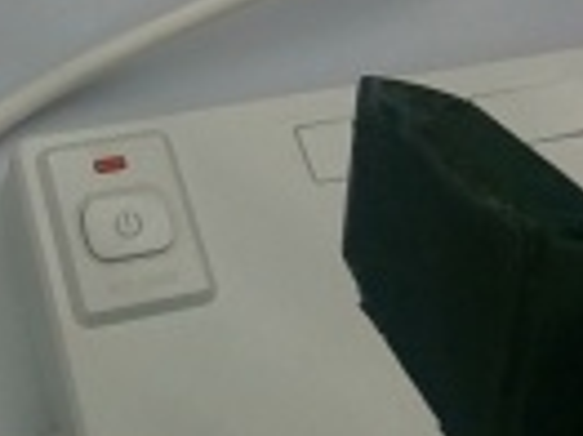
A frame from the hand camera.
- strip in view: yes
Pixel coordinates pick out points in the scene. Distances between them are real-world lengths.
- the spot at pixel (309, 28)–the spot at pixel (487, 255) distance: 187mm
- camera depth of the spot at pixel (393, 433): 200mm
